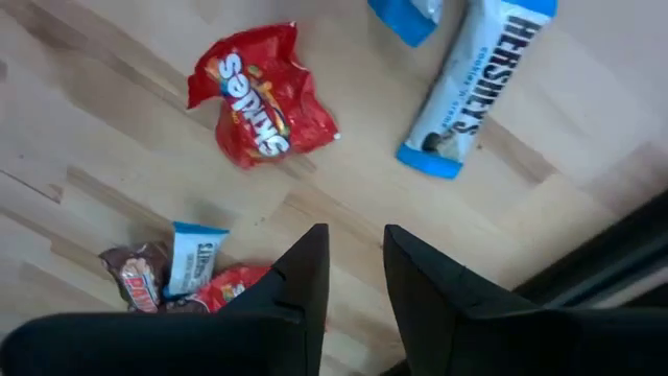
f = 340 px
Is the tool tip closer to the red pack located at (275, 121) or the brown candy located at (136, 262)?
=> The red pack
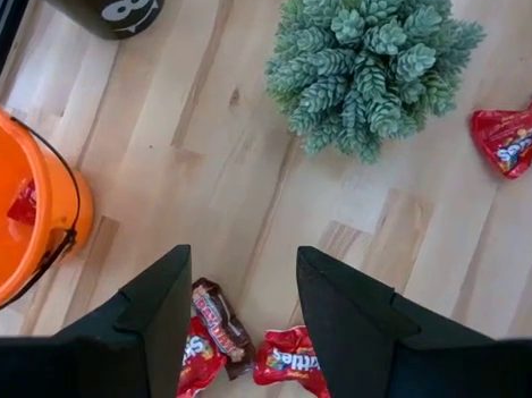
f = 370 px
Is the tool tip closer to the plant located at (373, 48) or the red wrapper located at (204, 362)?
=> The plant
